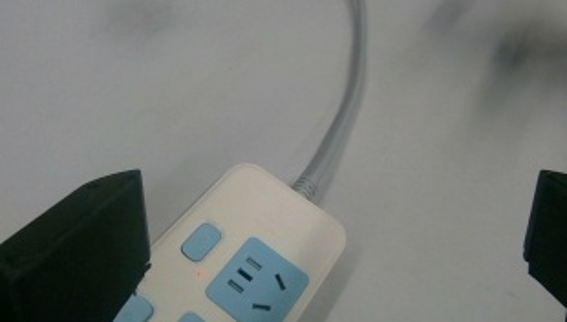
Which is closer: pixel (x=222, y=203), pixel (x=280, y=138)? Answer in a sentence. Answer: Measured from the camera, the closer of pixel (x=222, y=203) and pixel (x=280, y=138) is pixel (x=222, y=203).
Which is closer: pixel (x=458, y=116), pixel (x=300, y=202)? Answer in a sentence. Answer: Measured from the camera, the closer of pixel (x=458, y=116) and pixel (x=300, y=202) is pixel (x=300, y=202).
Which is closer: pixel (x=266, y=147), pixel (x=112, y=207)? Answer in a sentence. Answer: Measured from the camera, the closer of pixel (x=266, y=147) and pixel (x=112, y=207) is pixel (x=112, y=207).
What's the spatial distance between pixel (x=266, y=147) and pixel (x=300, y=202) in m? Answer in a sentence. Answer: From pixel (x=266, y=147) to pixel (x=300, y=202) it is 0.061 meters.
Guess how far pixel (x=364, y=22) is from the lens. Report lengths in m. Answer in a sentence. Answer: The camera is separated from pixel (x=364, y=22) by 0.334 meters.
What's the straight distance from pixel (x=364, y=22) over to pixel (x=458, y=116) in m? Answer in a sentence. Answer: The distance from pixel (x=364, y=22) to pixel (x=458, y=116) is 0.112 meters.
